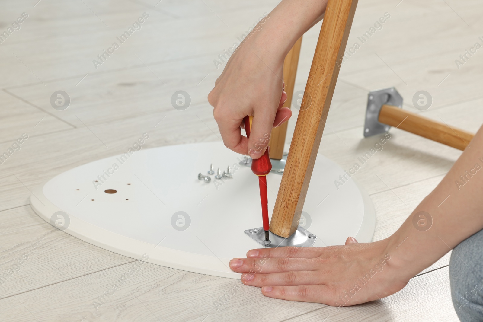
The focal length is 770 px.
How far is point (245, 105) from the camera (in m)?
0.70
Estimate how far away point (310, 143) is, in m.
0.77
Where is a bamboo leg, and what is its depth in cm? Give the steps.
Pixel: (289, 90)
Opposite edges: (274, 158), (298, 38)
Span in the image = √((298 − 274)² + (158 − 38)²) = 122 px
Physical span ≈ 15.1 cm
Depth = focal length × physical span / span in the image = 770 × 15.1 / 122 = 95.3 cm
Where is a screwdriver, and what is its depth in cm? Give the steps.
Pixel: (262, 173)
Opposite edges: (251, 116), (267, 240)
Span in the image = √((267 − 251)² + (240 − 116)²) = 125 px
Physical span ≈ 12.2 cm
Depth = focal length × physical span / span in the image = 770 × 12.2 / 125 = 75.2 cm
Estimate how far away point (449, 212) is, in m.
0.64
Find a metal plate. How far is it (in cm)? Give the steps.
Pixel: (283, 241)
Opposite edges: (245, 232), (315, 240)
Span in the image = √((315 − 245)² + (240 − 232)²) = 70 px
Physical span ≈ 7.6 cm
Depth = focal length × physical span / span in the image = 770 × 7.6 / 70 = 83.6 cm
